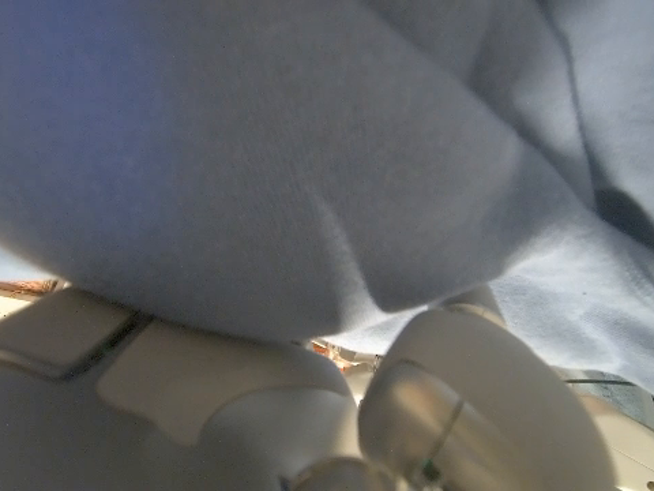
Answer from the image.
From the viewpoint of this shot, is the spot at (628, 428) under 20 in away? Yes or no?

yes

distance from camera to the spot at (613, 413)? [inches] Roughly is fine.

Approximately 12 in.

Quick one: the spot at (237, 83) or the spot at (8, 296), which is farther out from the camera?

Probably the spot at (8, 296).

